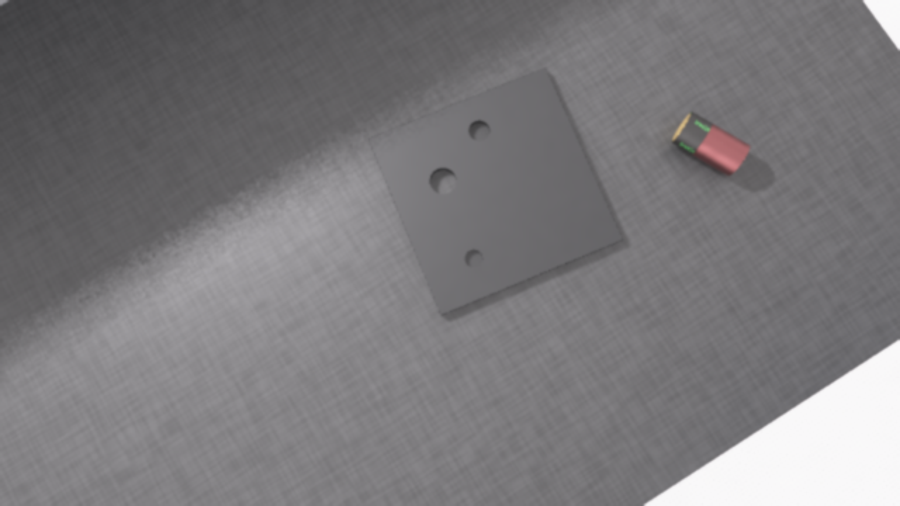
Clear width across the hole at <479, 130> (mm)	20 millimeters
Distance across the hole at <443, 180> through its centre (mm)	25 millimeters
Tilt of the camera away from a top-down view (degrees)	7°
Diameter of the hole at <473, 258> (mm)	16 millimeters
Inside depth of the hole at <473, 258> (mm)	5 millimeters
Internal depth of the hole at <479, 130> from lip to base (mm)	7 millimeters
